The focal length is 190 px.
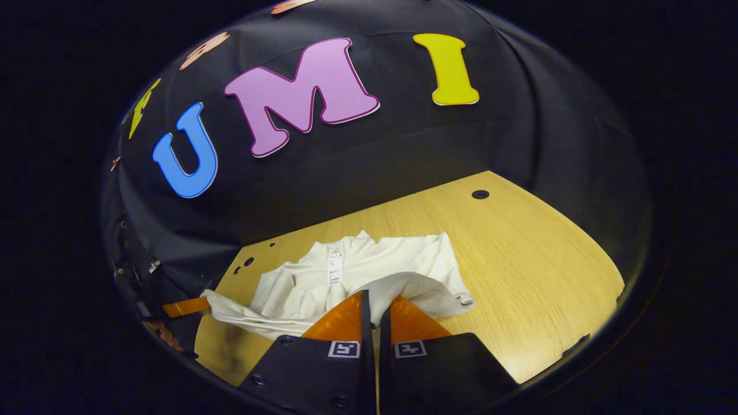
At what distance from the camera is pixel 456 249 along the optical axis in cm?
35.2

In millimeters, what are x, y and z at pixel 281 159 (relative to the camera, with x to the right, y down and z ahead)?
(-242, -164, 443)

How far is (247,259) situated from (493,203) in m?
0.853

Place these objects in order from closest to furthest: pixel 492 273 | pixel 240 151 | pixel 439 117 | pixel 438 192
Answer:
1. pixel 492 273
2. pixel 240 151
3. pixel 439 117
4. pixel 438 192

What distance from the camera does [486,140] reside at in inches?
19.54

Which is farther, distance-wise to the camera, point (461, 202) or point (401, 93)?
point (461, 202)

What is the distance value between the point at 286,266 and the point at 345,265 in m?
0.177

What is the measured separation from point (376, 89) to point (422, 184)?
1.207 feet

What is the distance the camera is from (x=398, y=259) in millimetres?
380

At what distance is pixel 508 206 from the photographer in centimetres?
39.3

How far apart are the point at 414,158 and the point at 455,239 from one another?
0.295 meters

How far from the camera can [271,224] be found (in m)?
0.595

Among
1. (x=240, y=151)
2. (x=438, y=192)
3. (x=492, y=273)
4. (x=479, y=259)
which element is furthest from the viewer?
(x=438, y=192)

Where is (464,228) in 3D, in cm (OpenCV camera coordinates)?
(22.4, 4.4, 39.6)

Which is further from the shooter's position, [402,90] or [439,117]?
[439,117]

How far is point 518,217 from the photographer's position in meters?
0.343

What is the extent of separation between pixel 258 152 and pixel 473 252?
1.929 feet

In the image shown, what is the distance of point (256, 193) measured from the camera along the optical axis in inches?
19.42

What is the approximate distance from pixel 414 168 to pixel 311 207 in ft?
1.173

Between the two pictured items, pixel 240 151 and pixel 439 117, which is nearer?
pixel 240 151

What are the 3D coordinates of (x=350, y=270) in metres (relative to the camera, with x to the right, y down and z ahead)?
(-0.044, 0.149, 0.400)

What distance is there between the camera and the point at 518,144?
0.461 metres

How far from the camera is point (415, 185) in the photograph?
58.8 centimetres
